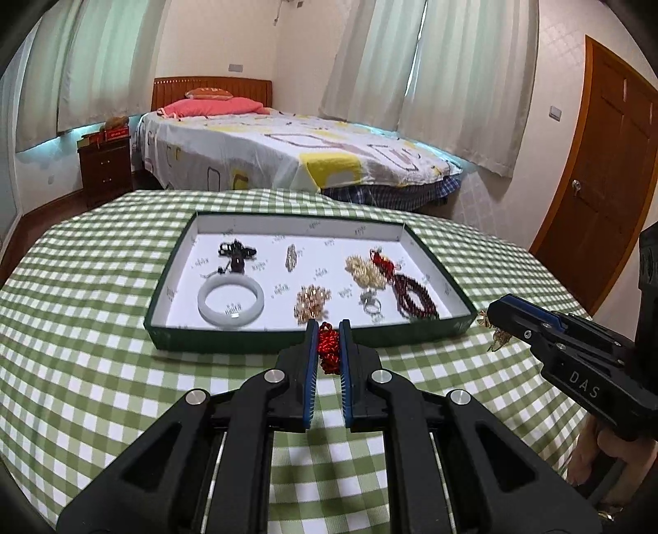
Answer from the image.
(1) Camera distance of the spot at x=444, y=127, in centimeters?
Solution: 139.7 centimeters
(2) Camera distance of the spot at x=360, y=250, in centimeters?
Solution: 37.2 centimeters
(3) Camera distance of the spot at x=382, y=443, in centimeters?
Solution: 15.4 centimeters
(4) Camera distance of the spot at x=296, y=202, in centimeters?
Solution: 50.5 centimeters
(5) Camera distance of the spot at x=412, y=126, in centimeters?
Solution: 156.5 centimeters
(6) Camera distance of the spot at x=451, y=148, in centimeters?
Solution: 142.4 centimeters
